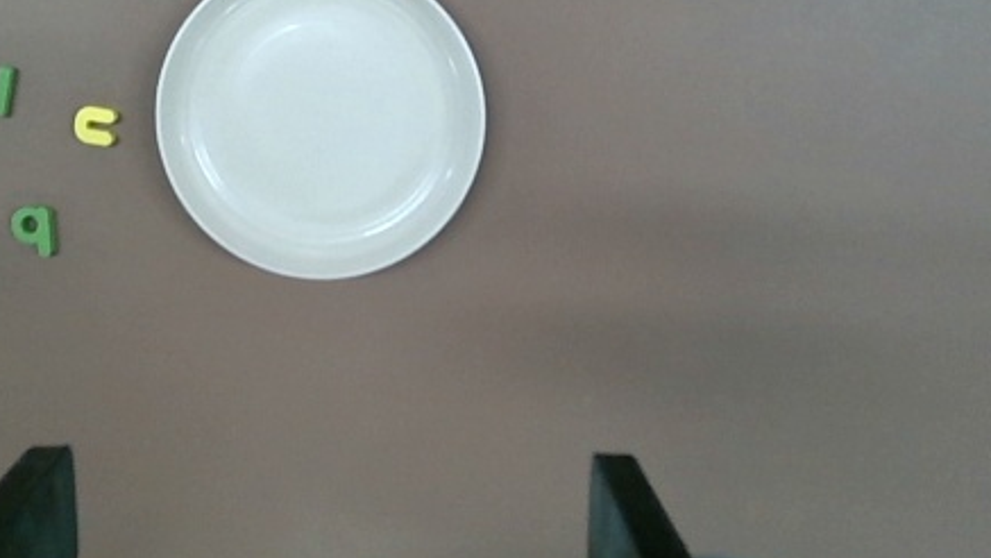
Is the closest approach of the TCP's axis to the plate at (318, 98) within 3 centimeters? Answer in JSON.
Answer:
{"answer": false}
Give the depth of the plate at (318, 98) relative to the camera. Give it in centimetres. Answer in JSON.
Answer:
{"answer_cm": 54.5}
